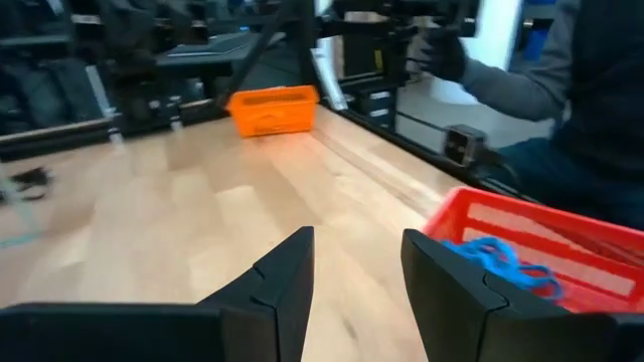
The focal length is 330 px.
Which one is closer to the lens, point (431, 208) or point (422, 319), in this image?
Point (422, 319) is in front.
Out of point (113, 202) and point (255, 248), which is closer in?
That's point (255, 248).
